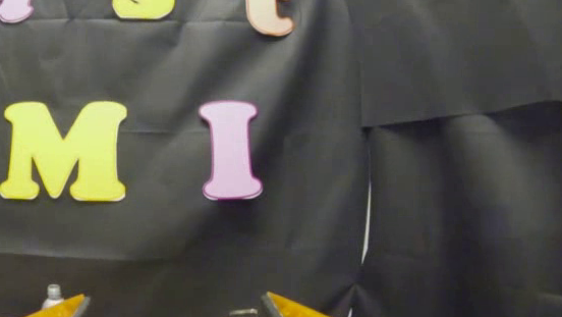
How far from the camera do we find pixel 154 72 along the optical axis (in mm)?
864

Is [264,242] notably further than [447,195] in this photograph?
Yes

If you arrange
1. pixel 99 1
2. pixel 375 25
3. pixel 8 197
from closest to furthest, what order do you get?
1. pixel 8 197
2. pixel 99 1
3. pixel 375 25

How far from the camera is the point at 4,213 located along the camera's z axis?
0.62 metres

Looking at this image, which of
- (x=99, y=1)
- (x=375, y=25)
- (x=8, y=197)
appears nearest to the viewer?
(x=8, y=197)

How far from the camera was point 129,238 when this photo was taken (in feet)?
2.52

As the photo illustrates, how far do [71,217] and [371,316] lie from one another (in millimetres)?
933

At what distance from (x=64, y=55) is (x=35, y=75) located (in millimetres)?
113

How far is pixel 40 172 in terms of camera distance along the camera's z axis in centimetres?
69.1

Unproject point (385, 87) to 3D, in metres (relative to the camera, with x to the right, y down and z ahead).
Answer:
(0.337, -0.243, 0.958)

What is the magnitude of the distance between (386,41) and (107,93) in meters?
0.88

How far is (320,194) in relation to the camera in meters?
0.97

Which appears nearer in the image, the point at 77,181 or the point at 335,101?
the point at 77,181

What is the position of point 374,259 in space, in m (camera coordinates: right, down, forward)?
(0.300, 0.327, 0.921)

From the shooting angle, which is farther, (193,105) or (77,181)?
(193,105)

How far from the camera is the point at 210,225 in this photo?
0.85 metres

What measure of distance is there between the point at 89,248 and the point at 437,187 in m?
0.93

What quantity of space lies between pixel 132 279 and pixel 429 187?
835 mm

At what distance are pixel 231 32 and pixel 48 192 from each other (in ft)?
2.53

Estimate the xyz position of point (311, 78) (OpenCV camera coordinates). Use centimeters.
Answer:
(10.8, -28.3, 102.0)

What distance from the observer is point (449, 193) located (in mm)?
736

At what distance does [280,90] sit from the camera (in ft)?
3.12

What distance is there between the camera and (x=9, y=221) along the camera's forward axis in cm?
62.9
